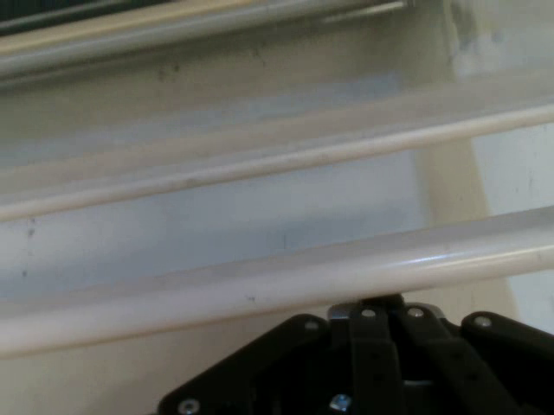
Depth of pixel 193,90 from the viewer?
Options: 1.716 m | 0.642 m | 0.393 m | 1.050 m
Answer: 0.393 m
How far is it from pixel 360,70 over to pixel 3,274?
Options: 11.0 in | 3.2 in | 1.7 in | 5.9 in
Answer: 11.0 in
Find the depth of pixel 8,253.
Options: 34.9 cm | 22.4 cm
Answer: 34.9 cm
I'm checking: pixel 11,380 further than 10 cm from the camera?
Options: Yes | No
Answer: Yes
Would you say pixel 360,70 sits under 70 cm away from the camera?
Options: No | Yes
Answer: Yes
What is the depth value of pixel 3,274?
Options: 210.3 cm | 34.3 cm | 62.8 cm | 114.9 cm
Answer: 34.3 cm
